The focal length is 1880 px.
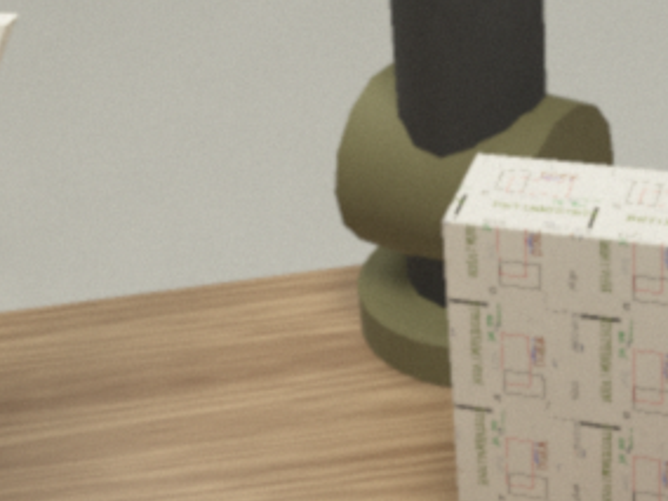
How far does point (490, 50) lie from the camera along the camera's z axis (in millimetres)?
973

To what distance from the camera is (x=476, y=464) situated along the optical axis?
90.1 centimetres

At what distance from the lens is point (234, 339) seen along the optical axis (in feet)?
3.664

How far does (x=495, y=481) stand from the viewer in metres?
0.902

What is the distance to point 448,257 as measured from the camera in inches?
33.10

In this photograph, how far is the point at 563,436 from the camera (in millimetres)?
875
